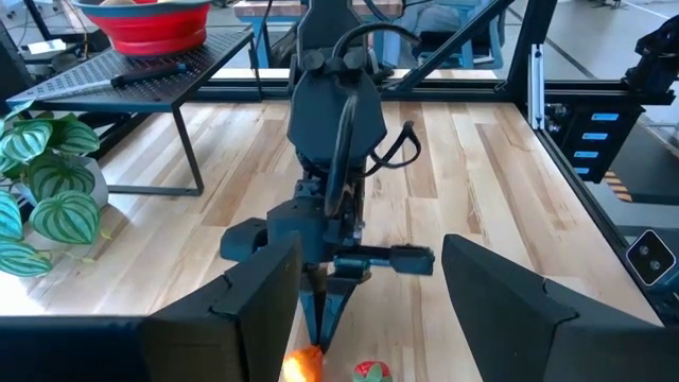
<question>How far off is the spot at pixel x=577, y=73 from whoever took this picture, in inches?</question>
<answer>122.7 inches.</answer>
<question>Tell me how far into the scene the spot at pixel x=55, y=37 sits, measured from the camera. Answer in inches.</question>
<answer>173.5 inches.</answer>
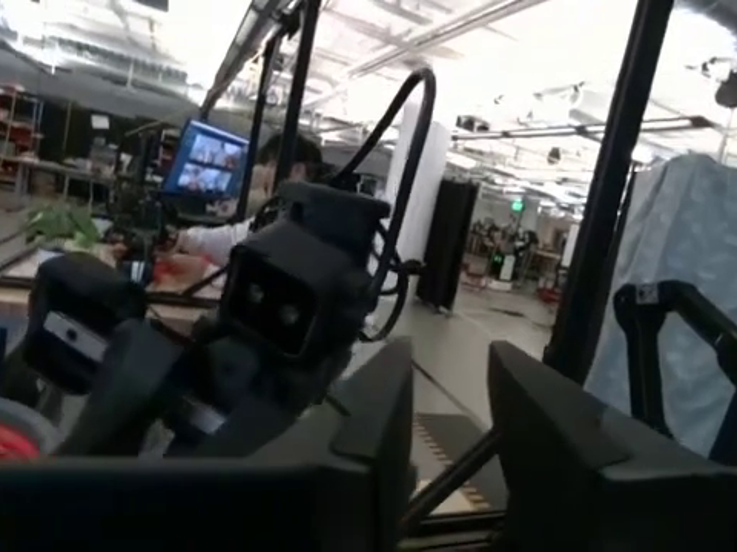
<question>How far off is the spot at pixel x=335, y=266 from whoever took this picture, in inches?</question>
<answer>9.5 inches.</answer>
<question>Tell me how far into the scene the spot at pixel x=496, y=201 sits, measured from the camera. Answer in inches.</question>
<answer>240.6 inches.</answer>
